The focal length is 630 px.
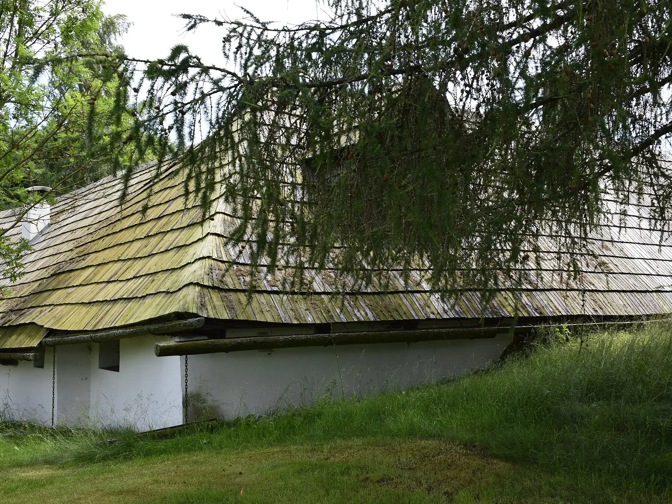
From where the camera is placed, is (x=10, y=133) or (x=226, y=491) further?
(x=10, y=133)

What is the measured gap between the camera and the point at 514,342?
928 centimetres

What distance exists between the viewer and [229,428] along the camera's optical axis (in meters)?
6.80

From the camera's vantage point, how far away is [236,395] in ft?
24.0

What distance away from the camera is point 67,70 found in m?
7.36

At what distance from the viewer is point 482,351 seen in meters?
9.26

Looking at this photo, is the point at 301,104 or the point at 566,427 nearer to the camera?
the point at 301,104

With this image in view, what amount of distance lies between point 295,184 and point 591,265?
683cm

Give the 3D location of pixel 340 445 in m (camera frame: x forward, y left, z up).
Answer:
(5.72, -0.04, -1.75)

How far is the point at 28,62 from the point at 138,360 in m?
3.75

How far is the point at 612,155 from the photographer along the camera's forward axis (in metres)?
3.25

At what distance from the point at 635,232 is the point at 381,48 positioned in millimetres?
9065

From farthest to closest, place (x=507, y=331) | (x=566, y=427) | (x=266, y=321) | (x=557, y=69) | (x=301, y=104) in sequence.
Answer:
(x=507, y=331) > (x=266, y=321) > (x=566, y=427) > (x=301, y=104) > (x=557, y=69)

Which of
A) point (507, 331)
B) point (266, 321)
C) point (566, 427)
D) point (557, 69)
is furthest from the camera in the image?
point (507, 331)

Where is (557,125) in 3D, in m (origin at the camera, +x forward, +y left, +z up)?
(3.78, -1.33, 0.76)

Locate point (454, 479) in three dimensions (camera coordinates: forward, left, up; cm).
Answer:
(456, -86, -165)

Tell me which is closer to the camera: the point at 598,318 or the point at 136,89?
the point at 136,89

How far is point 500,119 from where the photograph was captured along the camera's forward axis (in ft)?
11.4

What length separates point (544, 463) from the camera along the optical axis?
15.6 feet

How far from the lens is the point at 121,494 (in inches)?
194

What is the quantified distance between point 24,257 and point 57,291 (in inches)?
152

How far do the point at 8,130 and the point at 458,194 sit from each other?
6152 millimetres

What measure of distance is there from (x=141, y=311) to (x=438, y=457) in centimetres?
381
